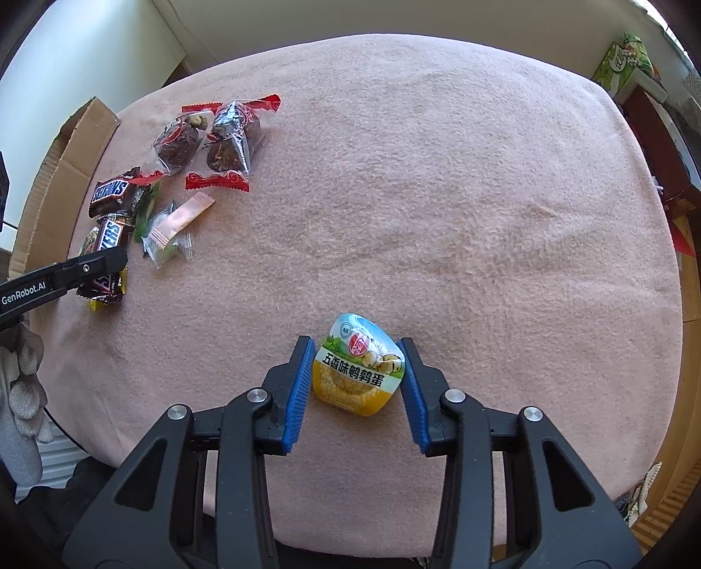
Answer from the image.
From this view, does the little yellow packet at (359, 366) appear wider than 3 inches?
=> no
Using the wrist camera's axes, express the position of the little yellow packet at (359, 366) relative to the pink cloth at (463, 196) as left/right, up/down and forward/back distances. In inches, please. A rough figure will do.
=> left: 2 inches, down: 3 inches, back: 1 inch
